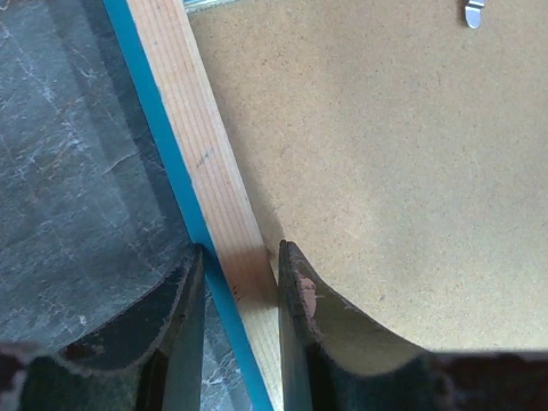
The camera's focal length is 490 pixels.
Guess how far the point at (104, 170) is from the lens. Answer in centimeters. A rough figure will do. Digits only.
14
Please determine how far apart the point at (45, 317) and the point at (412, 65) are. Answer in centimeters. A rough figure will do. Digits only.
14
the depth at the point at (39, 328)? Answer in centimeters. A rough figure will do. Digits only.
13
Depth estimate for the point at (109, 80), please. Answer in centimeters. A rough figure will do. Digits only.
13
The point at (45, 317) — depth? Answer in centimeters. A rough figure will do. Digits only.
13
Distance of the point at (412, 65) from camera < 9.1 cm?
No.
